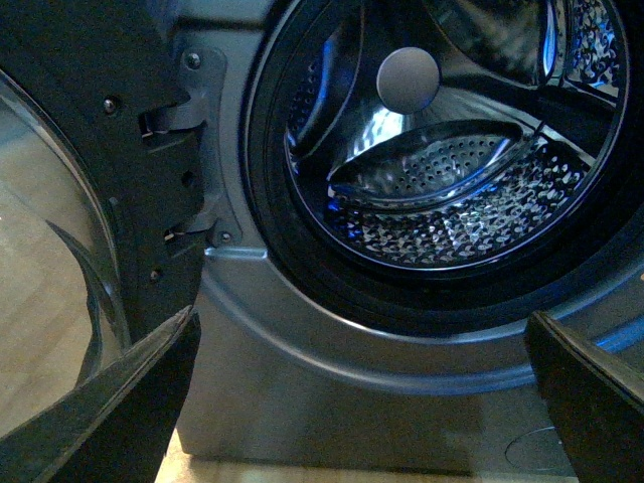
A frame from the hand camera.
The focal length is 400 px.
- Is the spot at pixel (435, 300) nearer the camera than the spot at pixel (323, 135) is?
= yes
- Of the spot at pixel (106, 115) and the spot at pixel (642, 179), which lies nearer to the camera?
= spot at pixel (106, 115)
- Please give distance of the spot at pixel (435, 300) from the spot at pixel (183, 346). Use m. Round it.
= 0.39
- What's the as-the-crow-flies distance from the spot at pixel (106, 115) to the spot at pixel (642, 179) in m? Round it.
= 0.42
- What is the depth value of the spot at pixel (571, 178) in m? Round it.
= 0.61
